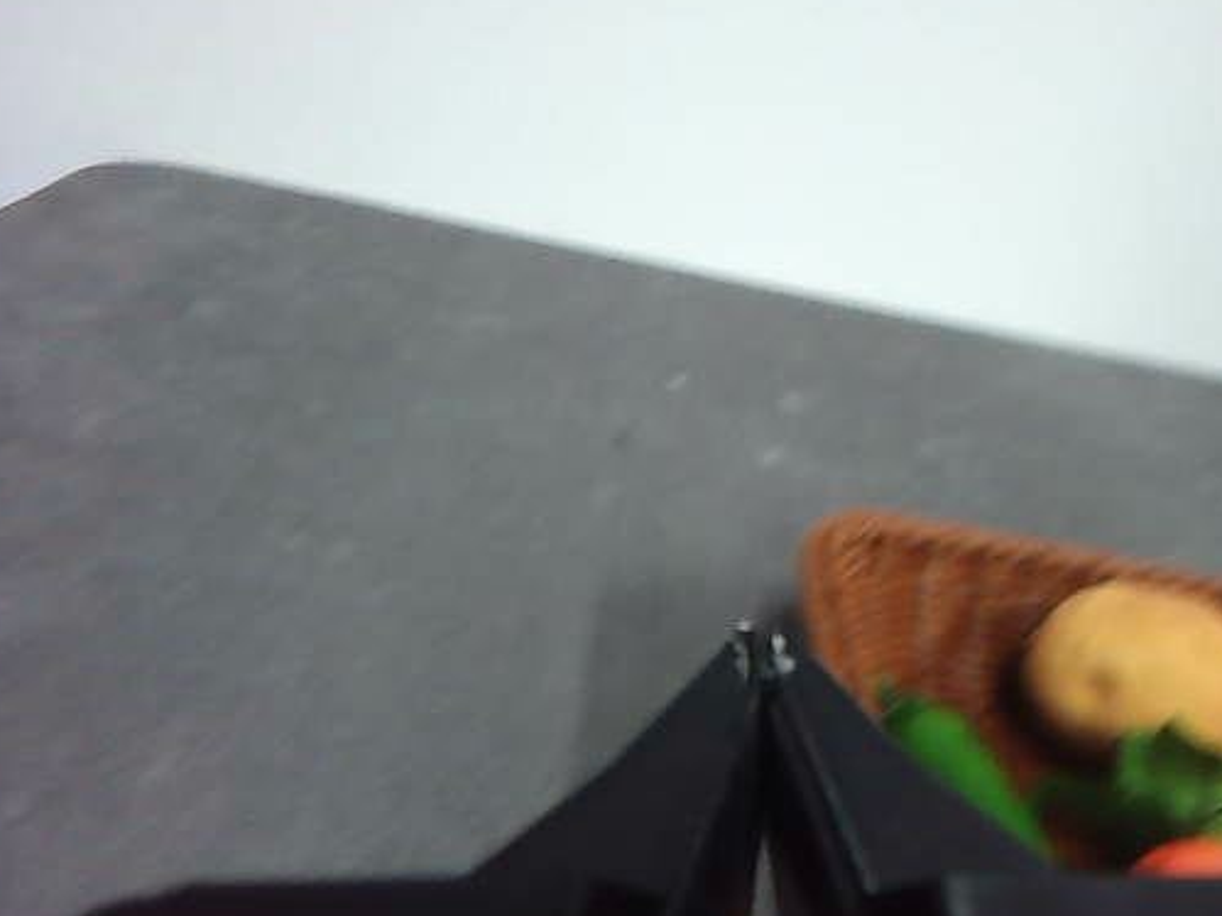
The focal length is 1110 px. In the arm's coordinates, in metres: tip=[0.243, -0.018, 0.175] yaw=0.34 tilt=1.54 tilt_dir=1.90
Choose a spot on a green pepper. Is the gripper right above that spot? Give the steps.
Green pepper: pixel (936, 733)
Spot straight below the gripper: below the image
Error right in the image ≈ 0.082 m
Error up in the image ≈ 0.171 m
Image right, in the arm's axes = (cos(yaw), sin(yaw)) = (cos(0.34), sin(0.34)) = (0.943, 0.333)
Image up, in the arm's axes = (-sin(yaw), cos(yaw)) = (-0.333, 0.943)
Move = error right × image right + error up × image up = 0.082 × (0.943, 0.333) + 0.171 × (-0.333, 0.943) = (0.020, 0.189) m
Target = tip + move = (0.243, -0.018) + (0.020, 0.189) = (0.263, 0.171) m
Length of the move = √(0.020² + 0.189²) = 0.190 m
Lined up (within 0.02 m)? 0.190 ≥ 0.02, so no
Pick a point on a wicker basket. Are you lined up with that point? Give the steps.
Wicker basket: pixel (926, 608)
Spot straight below the gripper: below the image
Error right in the image ≈ 0.088 m
Error up in the image ≈ 0.240 m
Image right, in the arm's axes = (cos(yaw), sin(yaw)) = (cos(0.34), sin(0.34)) = (0.943, 0.333)
Image up, in the arm's axes = (-sin(yaw), cos(yaw)) = (-0.333, 0.943)
Move = error right × image right + error up × image up = 0.088 × (0.943, 0.333) + 0.240 × (-0.333, 0.943) = (0.003, 0.256) m
Target = tip + move = (0.243, -0.018) + (0.003, 0.256) = (0.246, 0.238) m
Length of the move = √(0.003² + 0.256²) = 0.256 m
Lined up (within 0.02 m)? 0.256 ≥ 0.02, so no
